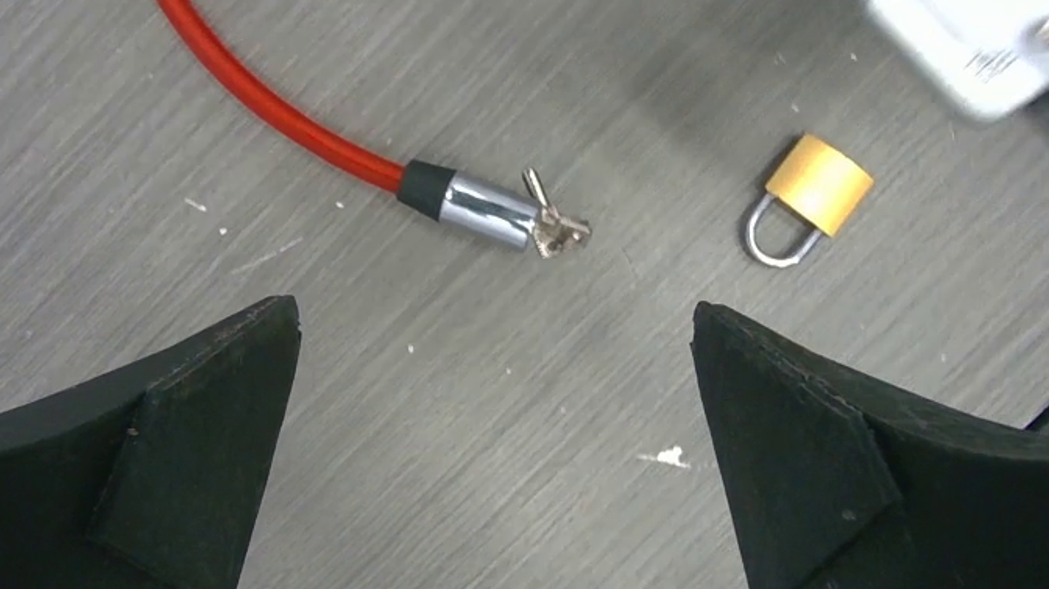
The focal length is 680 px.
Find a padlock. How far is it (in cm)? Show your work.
Location: (819, 184)
Edge pixels: (760, 262), (841, 155)
Apparent size = √((841 - 760)² + (262 - 155)²) = 134 px
Real size ≈ 5.6 cm
Depth = focal length × real size / apparent size = 680 × 5.6 / 134 = 28.4 cm
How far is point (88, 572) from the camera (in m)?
0.075
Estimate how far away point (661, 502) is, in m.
0.304
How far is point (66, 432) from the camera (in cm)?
7.4
